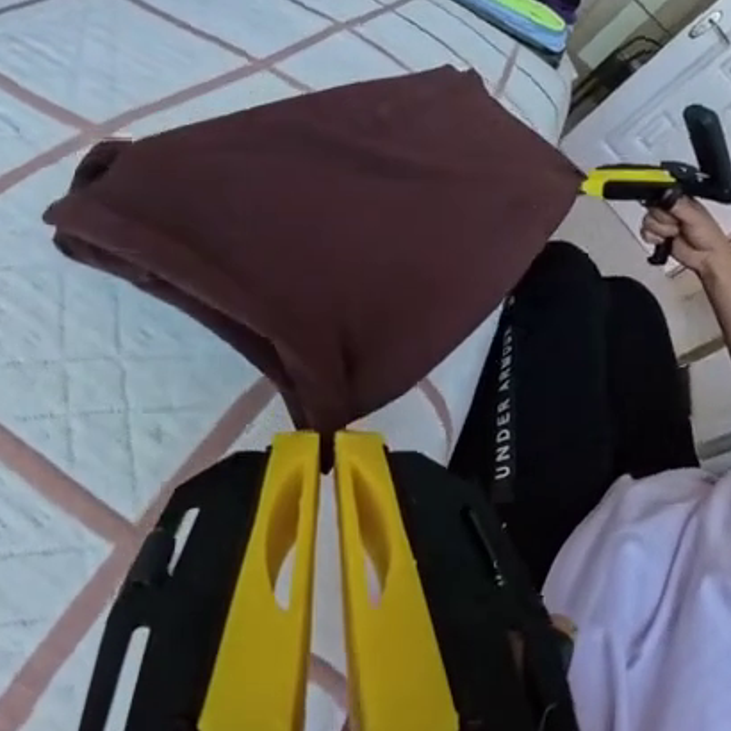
Along the camera's viewing axis, pixel [657, 312] is 710 mm out.
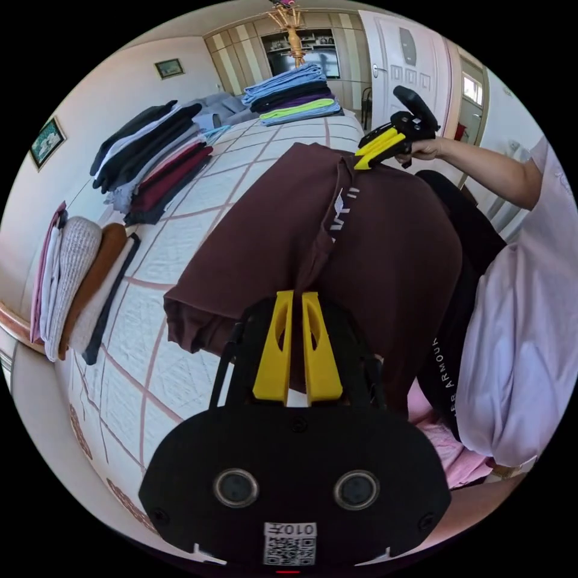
Along the camera's viewing axis, pixel [164, 424] is 178 mm out.
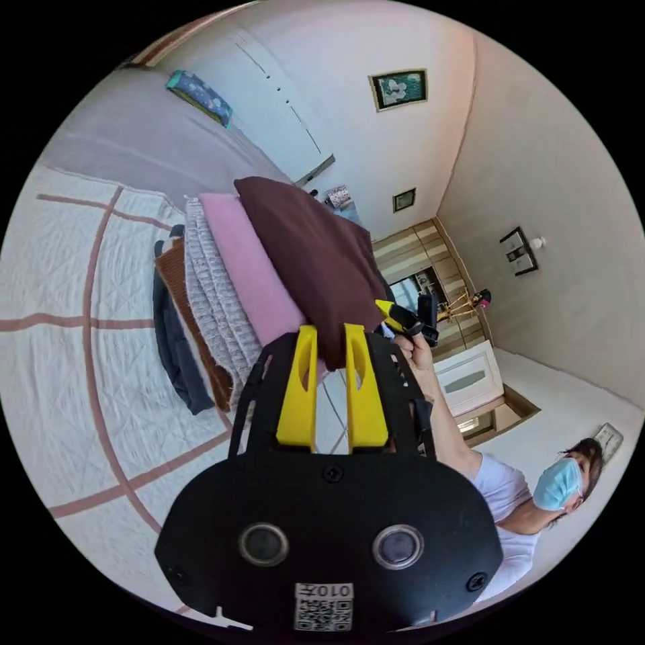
Along the camera's viewing axis, pixel [403, 231] is 4178 mm out.
